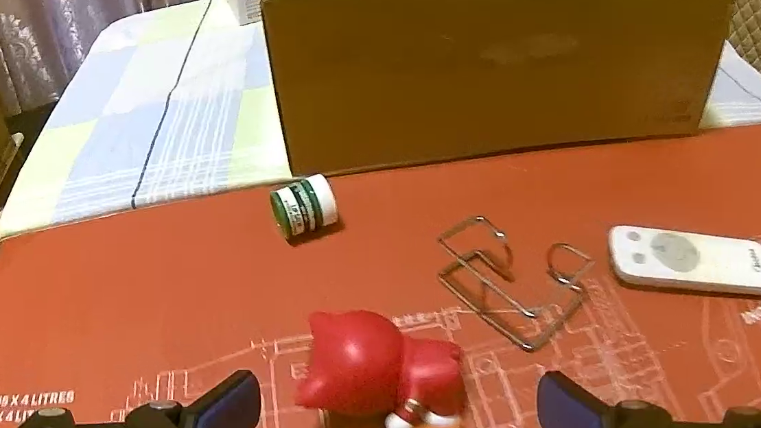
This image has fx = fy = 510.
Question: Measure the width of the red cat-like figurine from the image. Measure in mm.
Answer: approximately 37 mm

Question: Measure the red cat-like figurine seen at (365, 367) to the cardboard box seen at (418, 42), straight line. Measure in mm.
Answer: approximately 189 mm

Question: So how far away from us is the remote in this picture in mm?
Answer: approximately 262 mm

